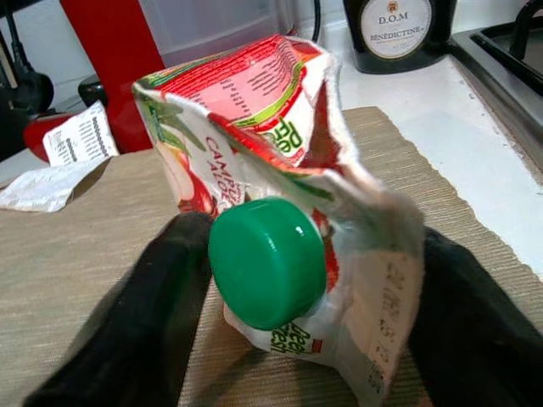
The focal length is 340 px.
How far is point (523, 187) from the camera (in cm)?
14.2
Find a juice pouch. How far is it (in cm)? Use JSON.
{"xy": [242, 103], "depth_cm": 12.0}
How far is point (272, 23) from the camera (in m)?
0.270
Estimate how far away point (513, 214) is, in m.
0.130
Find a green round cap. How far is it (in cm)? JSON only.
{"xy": [266, 248], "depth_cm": 6.9}
